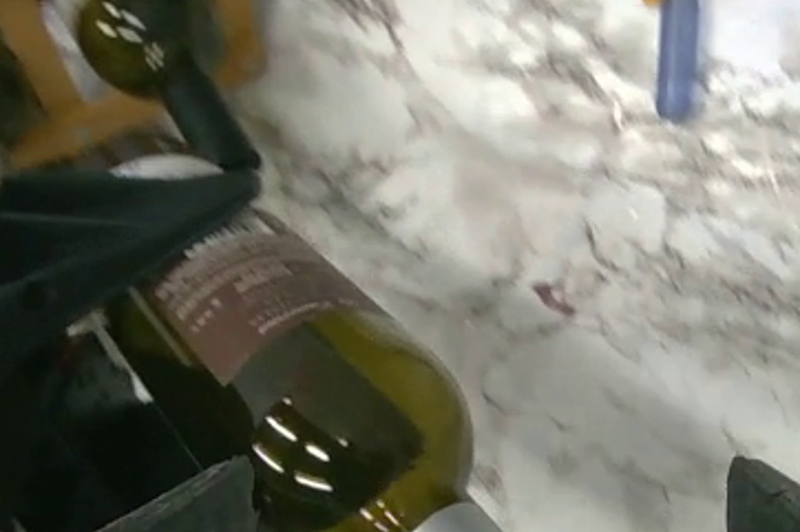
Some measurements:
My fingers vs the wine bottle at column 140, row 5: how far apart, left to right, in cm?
left by 18.6 cm
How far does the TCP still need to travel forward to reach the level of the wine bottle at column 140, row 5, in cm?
34.0 cm
